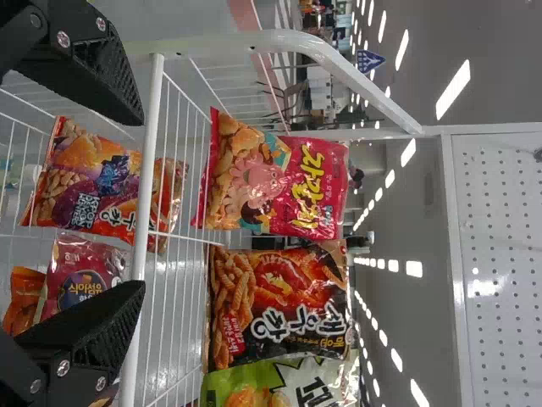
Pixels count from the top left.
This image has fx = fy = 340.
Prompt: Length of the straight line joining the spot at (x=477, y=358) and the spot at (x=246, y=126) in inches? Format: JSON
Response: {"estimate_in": 18.0}

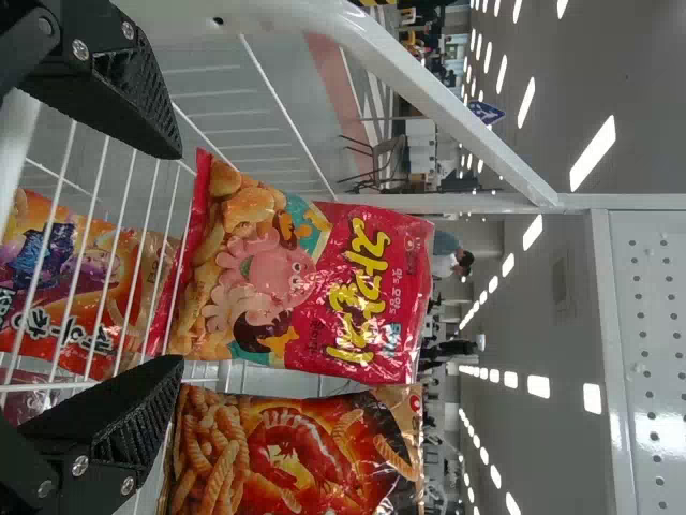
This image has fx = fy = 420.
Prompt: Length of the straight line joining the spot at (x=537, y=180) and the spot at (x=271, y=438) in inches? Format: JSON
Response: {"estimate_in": 11.7}

